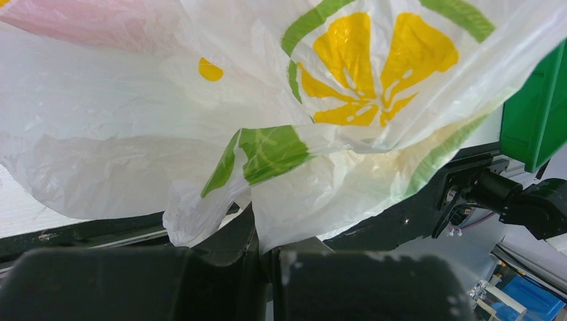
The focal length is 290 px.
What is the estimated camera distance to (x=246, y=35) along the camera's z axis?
21.7 cm

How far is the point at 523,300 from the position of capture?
0.80m

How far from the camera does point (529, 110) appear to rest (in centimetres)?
43.6

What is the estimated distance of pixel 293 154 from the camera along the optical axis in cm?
9.4

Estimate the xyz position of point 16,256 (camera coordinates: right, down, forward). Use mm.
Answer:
(-198, 69, 213)

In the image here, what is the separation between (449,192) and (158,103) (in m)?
0.48

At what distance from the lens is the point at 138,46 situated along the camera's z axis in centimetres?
19.2

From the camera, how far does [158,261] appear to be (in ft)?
0.11

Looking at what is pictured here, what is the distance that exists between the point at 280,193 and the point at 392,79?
0.05m

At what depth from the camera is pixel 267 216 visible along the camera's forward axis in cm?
9.4

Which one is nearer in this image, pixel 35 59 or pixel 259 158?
pixel 259 158

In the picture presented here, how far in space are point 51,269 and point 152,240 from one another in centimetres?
25.6

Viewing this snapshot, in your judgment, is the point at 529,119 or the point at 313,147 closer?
the point at 313,147

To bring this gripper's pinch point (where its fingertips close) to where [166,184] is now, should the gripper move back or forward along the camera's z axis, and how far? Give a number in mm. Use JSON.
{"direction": "forward", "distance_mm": 90}

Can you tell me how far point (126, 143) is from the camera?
0.21m

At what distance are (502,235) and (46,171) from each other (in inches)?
36.98

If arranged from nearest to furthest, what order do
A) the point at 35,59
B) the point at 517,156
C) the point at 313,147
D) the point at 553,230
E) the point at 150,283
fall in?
1. the point at 150,283
2. the point at 313,147
3. the point at 35,59
4. the point at 553,230
5. the point at 517,156

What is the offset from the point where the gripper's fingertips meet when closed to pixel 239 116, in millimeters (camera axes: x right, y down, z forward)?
(-30, -56, 89)

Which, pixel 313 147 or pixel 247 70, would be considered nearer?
pixel 313 147

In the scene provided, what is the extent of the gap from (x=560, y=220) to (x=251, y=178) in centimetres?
51.0

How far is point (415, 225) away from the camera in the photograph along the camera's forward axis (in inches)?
19.12

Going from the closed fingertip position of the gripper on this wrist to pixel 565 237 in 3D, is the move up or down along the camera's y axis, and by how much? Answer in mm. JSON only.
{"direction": "down", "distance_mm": 85}

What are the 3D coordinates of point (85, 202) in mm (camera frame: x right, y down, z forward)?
(-149, 30, 218)

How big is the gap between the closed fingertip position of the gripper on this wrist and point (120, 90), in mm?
137

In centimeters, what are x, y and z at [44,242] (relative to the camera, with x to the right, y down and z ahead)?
(-18.1, 6.0, 21.8)

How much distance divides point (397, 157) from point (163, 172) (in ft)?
0.62

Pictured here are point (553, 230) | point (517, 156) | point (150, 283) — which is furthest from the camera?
point (517, 156)
